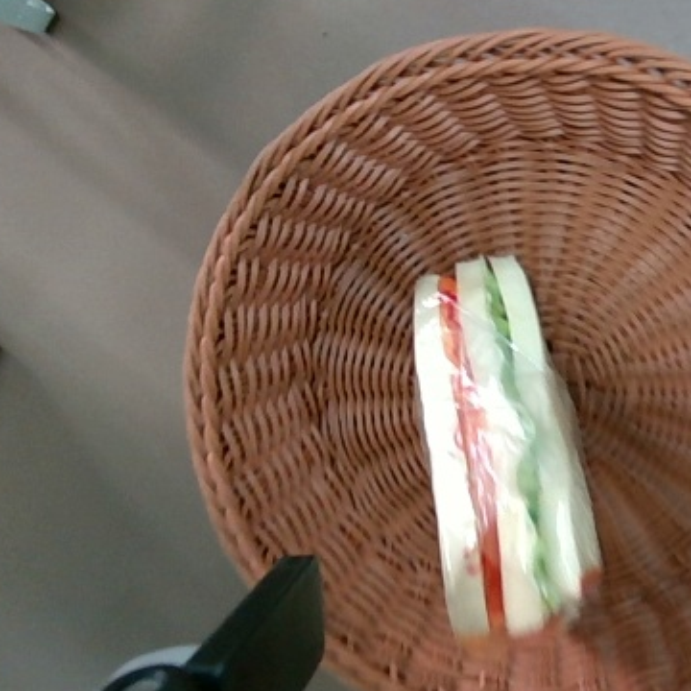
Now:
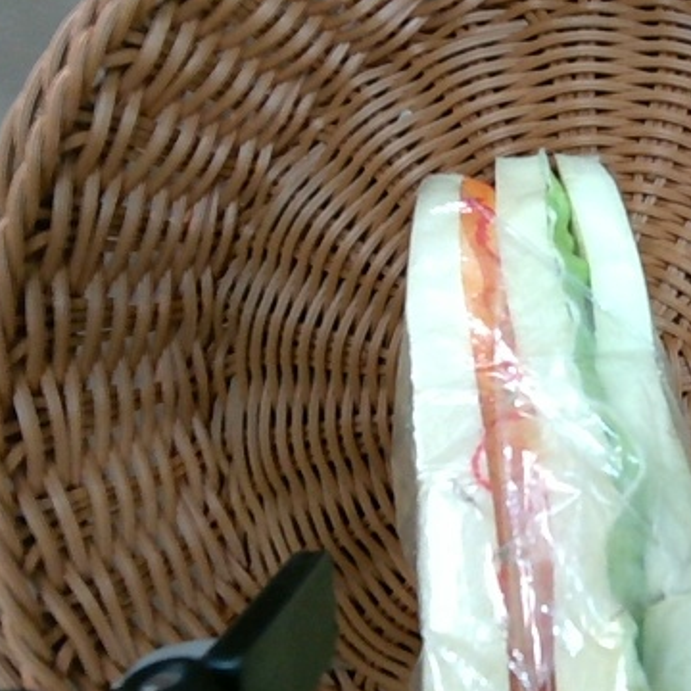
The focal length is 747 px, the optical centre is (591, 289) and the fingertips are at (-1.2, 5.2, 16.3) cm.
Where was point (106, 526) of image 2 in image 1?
[276, 491]
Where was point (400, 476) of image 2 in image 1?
[427, 448]
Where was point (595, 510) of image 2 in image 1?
[511, 455]
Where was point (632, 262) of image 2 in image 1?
[533, 319]
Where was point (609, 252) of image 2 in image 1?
[520, 315]
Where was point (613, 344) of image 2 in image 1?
[522, 369]
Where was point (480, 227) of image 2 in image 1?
[450, 309]
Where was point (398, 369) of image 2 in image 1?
[417, 391]
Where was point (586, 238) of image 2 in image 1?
[507, 308]
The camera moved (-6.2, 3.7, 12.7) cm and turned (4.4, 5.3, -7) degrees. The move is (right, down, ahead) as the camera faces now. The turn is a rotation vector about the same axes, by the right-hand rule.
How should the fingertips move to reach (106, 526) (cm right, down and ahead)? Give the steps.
Match in image 1: (276, 491)
Lens distortion: small
With the camera's turn undone = (276, 491) rotated by (-4.4, -5.3, 7) degrees = (155, 517)
Disparity in x = 155 - 106 = 49 px
Pixels from centre = 155 - 591 = -436 px
Depth = (focal length × move right - pixels from centre × move ahead) / disparity = (747 × (-6.2) - (-436) × 12.7) / 49 = (-4631.4 - (-5537.2)) / 49 = 905.8 / 49 = 18.5 cm
Right of the camera ≈ -12.1 cm
Down from the camera ≈ 6.0 cm
Offset = (right, down, depth) - fingertips = (-12.1, 6.0, 18.5) - (-1.2, 5.2, 16.3) = (-10.9, 0.8, 2.2) cm
Would closing now pinch that exact spot? no
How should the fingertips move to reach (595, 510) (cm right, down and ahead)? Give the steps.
Match in image 1: (511, 455)
Lens distortion: small
With the camera's turn undone = (511, 455) rotated by (-4.4, -5.3, 7) degrees = (414, 504)
Disparity in x = 414 - 595 = -181 px
Pixels from centre = 414 - 591 = -177 px
Depth = (focal length × move right - pixels from centre × move ahead) / disparity = (747 × (-6.2) - (-177) × 12.7) / (-181) = (-4631.4 - (-2247.9)) / (-181) = -2383.5 / (-181) = 13.2 cm
Right of the camera = (x - centre x) × depth / focal length = (595 - 591) × 13.2 / 747 = 0.1 cm
Down from the camera = (y - centre y) × depth / focal length = (510 - 289) × 13.2 / 747 = 3.9 cm
Offset = (right, down, depth) - fingertips = (0.1, 3.9, 13.2) - (-1.2, 5.2, 16.3) = (1.3, -1.3, -3.1) cm
Would closing now pinch that exact spot? no
